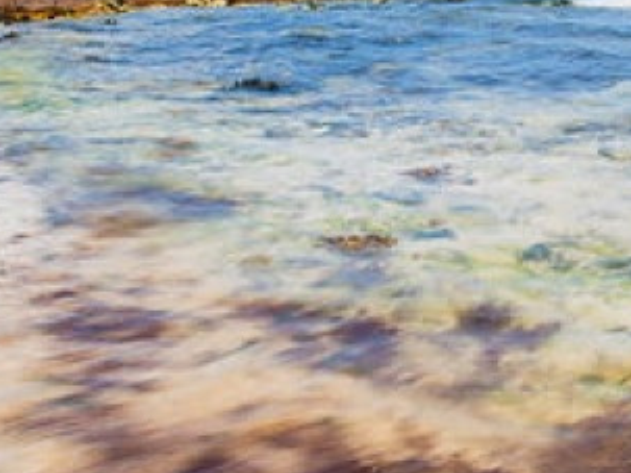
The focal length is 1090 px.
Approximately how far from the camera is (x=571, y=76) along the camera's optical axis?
17.4 m

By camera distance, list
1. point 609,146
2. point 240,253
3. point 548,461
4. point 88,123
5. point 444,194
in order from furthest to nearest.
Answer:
point 88,123 > point 609,146 > point 444,194 > point 240,253 > point 548,461

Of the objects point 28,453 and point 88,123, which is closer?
point 28,453

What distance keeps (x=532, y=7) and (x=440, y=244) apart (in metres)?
35.1

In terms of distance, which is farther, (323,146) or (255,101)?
(255,101)

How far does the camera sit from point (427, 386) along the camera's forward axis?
16.2 ft

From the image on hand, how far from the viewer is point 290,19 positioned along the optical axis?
3331 centimetres

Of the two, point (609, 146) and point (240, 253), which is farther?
point (609, 146)

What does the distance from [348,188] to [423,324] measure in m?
3.44

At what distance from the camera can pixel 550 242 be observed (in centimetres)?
714

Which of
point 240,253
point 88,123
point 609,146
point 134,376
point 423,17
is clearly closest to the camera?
point 134,376

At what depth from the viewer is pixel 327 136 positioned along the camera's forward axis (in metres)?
11.9

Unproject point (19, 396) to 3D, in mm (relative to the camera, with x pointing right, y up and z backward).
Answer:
(-1144, -641, -5125)

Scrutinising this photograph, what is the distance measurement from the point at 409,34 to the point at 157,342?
22.6m

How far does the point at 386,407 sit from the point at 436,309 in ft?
4.46

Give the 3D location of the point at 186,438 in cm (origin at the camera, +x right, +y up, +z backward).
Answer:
(-44, -76, -459)

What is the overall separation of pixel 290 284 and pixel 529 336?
5.31 ft

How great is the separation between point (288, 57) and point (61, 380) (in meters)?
16.7

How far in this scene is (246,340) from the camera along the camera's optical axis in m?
5.66

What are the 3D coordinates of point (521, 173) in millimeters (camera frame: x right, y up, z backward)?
(1775, 527, -9392)

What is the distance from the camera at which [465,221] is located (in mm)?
7824

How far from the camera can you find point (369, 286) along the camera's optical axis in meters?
6.47

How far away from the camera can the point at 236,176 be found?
32.1ft
